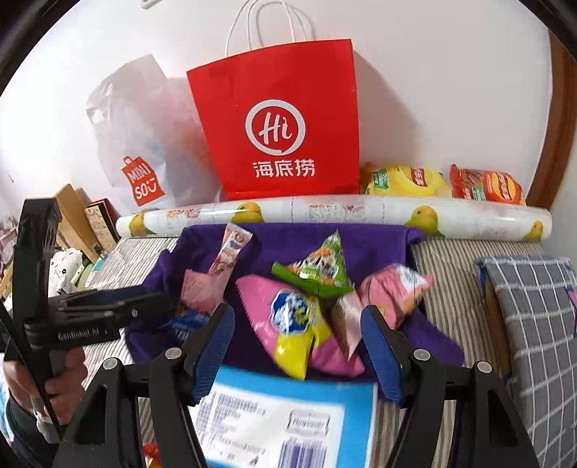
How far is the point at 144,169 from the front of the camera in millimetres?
339

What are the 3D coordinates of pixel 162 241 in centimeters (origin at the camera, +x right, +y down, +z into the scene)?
(-24.2, 1.1, 40.0)

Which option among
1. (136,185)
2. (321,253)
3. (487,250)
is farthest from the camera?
(136,185)

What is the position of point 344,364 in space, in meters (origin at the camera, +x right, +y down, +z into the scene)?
(0.048, 0.113, 0.174)

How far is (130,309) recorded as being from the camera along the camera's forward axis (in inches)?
7.23

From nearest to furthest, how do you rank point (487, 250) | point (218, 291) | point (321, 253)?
point (321, 253), point (218, 291), point (487, 250)

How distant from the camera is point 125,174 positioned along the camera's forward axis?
1.172 feet

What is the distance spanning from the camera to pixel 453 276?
0.24m

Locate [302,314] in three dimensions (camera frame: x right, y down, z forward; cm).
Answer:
(1.0, 6.2, 17.2)

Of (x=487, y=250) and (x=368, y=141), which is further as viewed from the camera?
(x=368, y=141)

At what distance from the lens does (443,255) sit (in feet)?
0.90

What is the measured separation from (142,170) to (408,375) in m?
0.44

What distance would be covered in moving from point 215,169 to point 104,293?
0.834 feet

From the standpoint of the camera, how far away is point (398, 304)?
0.590 feet

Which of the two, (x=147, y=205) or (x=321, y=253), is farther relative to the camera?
(x=147, y=205)

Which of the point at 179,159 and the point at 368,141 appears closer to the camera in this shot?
the point at 179,159

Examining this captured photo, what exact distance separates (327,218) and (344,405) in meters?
0.23

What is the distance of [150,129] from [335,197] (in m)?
0.30

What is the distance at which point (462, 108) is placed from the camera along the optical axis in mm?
280

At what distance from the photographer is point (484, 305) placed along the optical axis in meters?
0.20

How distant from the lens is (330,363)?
0.17m

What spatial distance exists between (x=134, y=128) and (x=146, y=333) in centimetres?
29.8

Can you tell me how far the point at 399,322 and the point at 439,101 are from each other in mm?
368
